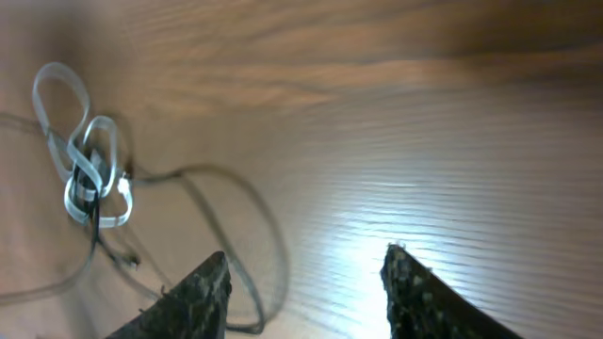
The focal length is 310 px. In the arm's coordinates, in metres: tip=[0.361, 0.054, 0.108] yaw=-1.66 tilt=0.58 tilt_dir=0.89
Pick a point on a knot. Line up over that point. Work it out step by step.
Knot: pixel (89, 169)
Where the gripper would land: (387, 203)
Error right in the image ≈ -0.364 m
Error up in the image ≈ 0.000 m
Image right, in the arm's axes = (cos(yaw), sin(yaw)) = (cos(-1.66), sin(-1.66)) = (-0.089, -0.996)
Image up, in the arm's axes = (-sin(yaw), cos(yaw)) = (0.996, -0.089)
Move = error right * image right + error up * image up = -0.364 * (-0.089, -0.996) + 0.000 * (0.996, -0.089) = (0.032, 0.363) m
Goal = tip + move = (0.361, 0.054) + (0.032, 0.363) = (0.393, 0.417) m
Distance to move = sqrt(0.032^2 + 0.363^2) = 0.364 m
Lined up before the move (within 0.02 m)? 0.364 >= 0.02, so no
